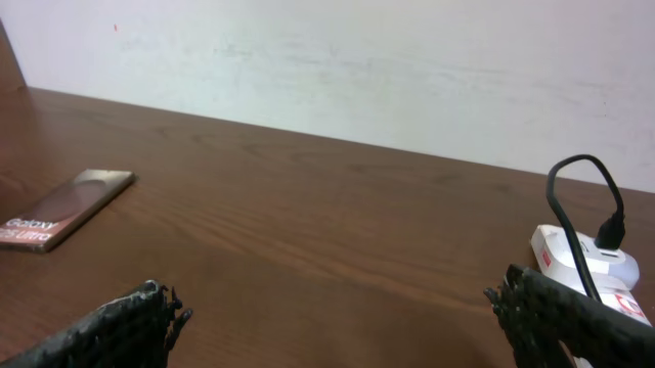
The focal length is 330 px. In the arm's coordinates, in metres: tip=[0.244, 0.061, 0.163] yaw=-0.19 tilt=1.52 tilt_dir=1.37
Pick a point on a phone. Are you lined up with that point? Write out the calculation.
Phone: pixel (33, 233)
Going straight down, the gripper lands: below the picture
Offset right in the picture ≈ -0.301 m
Offset up in the picture ≈ 0.213 m
Picture right, in the arm's axes = (cos(yaw), sin(yaw)) = (cos(-0.19), sin(-0.19)) = (0.982, -0.189)
Picture up, in the arm's axes = (-sin(yaw), cos(yaw)) = (0.189, 0.982)
Move = offset right × picture right + offset up × picture up = -0.301 × (0.982, -0.189) + 0.213 × (0.189, 0.982) = (-0.255, 0.266) m
New position = tip + move = (0.244, 0.061) + (-0.255, 0.266) = (-0.011, 0.327) m
Length of the move = √((-0.255)² + 0.266²) = 0.368 m
Lined up (within 0.02 m)? 0.368 ≥ 0.02, so no
